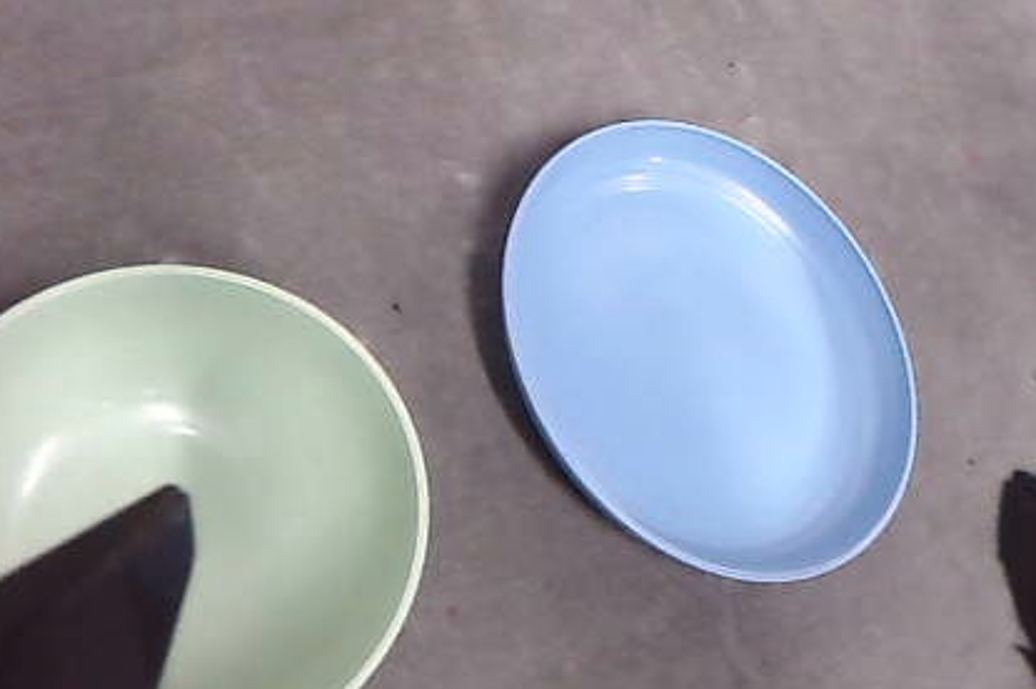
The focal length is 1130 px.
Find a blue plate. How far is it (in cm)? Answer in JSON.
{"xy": [707, 345], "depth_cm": 48.1}
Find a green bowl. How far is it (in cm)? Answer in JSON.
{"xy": [273, 513], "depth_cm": 36.2}
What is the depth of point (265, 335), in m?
0.354
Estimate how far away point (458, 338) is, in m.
0.427
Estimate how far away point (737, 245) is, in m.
0.517
